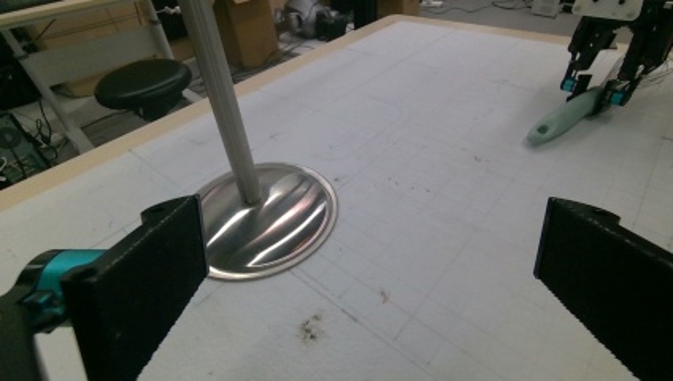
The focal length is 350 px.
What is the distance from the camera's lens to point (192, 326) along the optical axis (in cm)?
24.1

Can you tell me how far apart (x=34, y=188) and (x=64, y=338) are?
224 mm

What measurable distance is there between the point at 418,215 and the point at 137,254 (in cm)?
26.3

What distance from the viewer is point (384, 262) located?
26.8 centimetres

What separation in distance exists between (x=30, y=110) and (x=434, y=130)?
255.1 centimetres

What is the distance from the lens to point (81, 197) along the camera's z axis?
36.2 centimetres

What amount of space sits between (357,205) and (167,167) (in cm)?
22.7

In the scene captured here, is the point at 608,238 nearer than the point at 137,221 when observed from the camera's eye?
Yes

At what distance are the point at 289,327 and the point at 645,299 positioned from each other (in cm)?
20.7

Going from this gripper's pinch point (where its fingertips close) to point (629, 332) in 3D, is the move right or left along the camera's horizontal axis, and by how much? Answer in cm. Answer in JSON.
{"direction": "right", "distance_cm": 4.7}

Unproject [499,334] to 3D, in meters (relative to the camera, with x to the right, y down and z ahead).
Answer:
(0.104, 0.092, 0.219)

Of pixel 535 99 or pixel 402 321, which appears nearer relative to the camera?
pixel 402 321

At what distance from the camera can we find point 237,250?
0.921 feet

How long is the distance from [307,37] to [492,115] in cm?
240.2

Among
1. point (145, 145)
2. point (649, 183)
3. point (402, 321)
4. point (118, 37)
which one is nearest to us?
point (402, 321)

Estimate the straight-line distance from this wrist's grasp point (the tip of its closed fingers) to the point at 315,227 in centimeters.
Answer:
18.7

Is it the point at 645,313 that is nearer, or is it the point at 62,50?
the point at 645,313

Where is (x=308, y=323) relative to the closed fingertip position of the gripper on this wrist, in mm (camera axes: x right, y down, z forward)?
(-29, 84, 123)

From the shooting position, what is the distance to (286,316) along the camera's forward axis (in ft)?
0.79

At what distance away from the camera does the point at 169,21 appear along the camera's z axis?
2.29m

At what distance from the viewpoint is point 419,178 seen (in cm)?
33.9

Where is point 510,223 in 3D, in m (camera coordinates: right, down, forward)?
(0.145, 0.027, 0.287)

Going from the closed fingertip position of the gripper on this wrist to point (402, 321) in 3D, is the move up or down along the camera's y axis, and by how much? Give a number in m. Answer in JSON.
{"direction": "down", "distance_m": 0.081}

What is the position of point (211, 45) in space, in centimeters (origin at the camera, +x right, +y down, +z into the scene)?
(-8.0, -9.3, 21.9)

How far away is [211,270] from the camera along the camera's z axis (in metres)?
0.27

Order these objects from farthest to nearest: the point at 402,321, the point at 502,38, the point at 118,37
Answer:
1. the point at 118,37
2. the point at 502,38
3. the point at 402,321

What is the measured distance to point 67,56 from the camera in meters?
1.58
